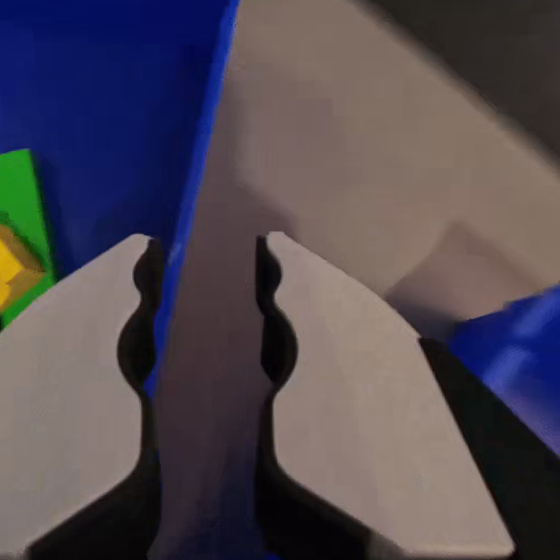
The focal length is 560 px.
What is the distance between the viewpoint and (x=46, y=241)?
0.864ft

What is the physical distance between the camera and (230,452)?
0.281m

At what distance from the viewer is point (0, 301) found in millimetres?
245

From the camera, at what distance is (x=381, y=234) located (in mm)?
297

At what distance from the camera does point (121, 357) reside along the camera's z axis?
9.1 centimetres

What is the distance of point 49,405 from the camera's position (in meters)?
0.079

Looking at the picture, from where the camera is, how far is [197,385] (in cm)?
28.2
